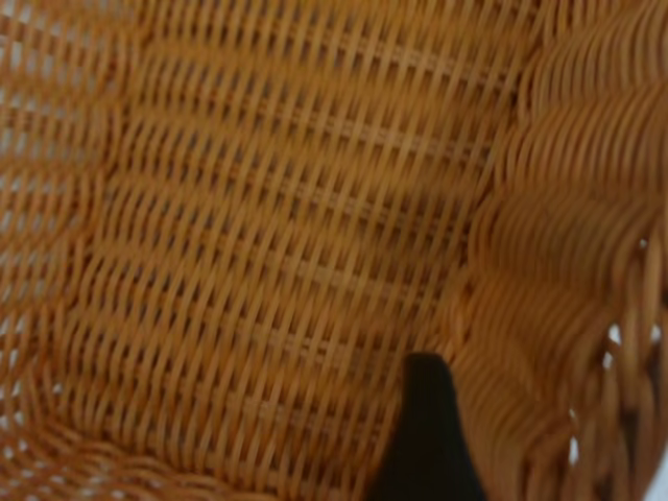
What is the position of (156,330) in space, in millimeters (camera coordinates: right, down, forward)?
(-63, 24, 219)

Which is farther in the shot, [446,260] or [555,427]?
[446,260]

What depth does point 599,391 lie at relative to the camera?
0.432 feet

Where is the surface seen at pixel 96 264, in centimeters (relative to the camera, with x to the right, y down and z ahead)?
(-8.4, 0.2, 22.1)

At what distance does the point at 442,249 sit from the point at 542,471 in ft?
0.288

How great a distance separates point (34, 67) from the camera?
193 mm

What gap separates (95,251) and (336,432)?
0.103 meters

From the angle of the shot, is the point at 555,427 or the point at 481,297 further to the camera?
the point at 481,297

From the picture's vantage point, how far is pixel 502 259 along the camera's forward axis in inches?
7.36

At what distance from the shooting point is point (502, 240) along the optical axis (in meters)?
0.189

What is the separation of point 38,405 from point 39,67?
113 millimetres

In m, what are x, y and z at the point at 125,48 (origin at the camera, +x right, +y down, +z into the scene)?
(-0.072, -0.070, 0.215)

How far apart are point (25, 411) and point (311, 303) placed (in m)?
0.104

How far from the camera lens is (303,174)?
0.704ft

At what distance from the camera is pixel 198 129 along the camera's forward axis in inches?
8.54

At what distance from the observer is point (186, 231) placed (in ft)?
0.712

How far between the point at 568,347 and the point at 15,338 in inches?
6.83

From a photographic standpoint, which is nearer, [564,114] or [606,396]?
[606,396]

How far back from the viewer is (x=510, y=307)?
0.579ft

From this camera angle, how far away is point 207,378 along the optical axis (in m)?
0.216

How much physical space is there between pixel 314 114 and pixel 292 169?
0.020m
